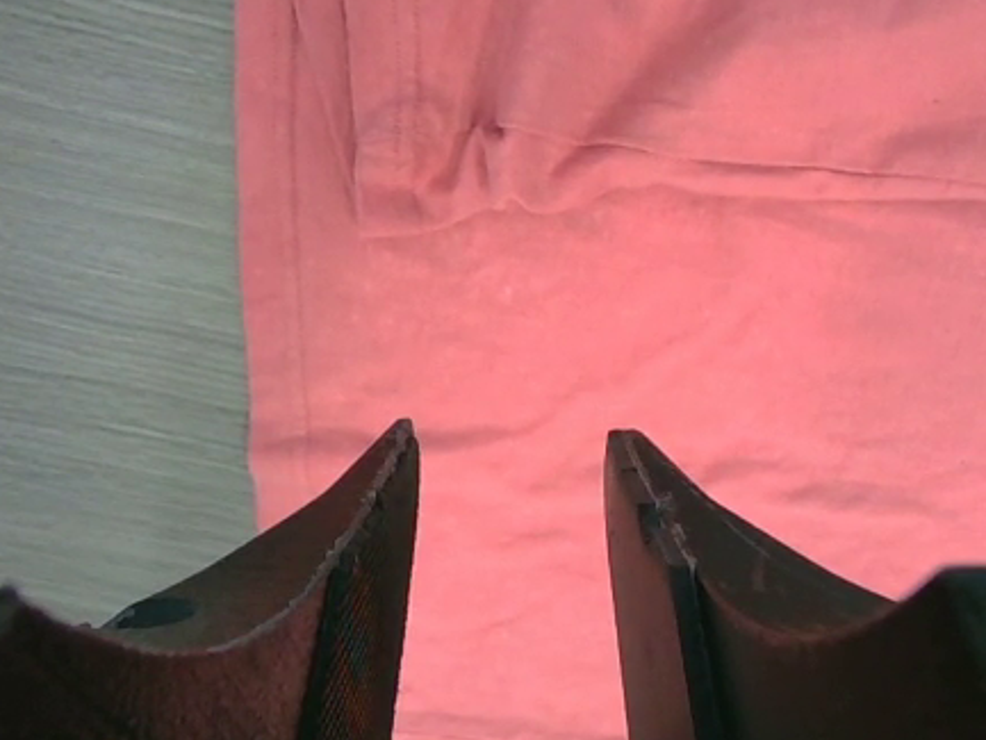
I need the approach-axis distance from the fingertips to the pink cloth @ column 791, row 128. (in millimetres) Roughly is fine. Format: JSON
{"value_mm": 140}
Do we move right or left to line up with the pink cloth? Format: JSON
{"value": "right"}
